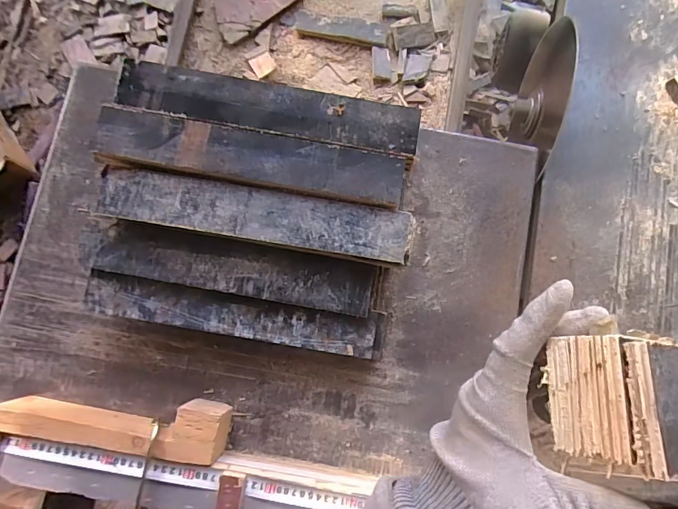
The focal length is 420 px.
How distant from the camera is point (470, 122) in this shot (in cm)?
106.5

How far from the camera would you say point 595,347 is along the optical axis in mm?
214

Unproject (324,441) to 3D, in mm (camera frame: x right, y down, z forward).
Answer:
(-18, 257, 582)

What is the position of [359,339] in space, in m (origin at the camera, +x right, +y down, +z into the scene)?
(0.028, 0.111, 0.547)

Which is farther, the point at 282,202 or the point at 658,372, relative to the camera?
the point at 282,202

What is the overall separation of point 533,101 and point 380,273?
0.390m

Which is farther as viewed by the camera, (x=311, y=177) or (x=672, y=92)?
(x=672, y=92)

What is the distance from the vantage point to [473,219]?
0.601m

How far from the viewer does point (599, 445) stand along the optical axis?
0.204 m

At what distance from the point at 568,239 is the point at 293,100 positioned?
0.439m

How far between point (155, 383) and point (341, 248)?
332 mm

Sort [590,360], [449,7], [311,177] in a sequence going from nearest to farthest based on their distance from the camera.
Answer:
[590,360], [311,177], [449,7]

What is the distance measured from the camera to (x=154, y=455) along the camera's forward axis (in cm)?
52.6

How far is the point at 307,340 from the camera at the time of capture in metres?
0.550

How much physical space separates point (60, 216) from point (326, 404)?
46.7 centimetres

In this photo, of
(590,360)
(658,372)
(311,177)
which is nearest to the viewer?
(658,372)

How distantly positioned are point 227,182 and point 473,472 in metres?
0.423

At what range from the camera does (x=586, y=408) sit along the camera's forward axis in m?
0.213

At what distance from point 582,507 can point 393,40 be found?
0.718m

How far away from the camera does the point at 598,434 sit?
0.205 meters

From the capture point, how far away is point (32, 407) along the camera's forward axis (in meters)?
0.551

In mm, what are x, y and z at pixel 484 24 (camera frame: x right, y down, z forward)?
(432, -680, 1194)

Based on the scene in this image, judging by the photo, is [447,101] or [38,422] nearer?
[38,422]
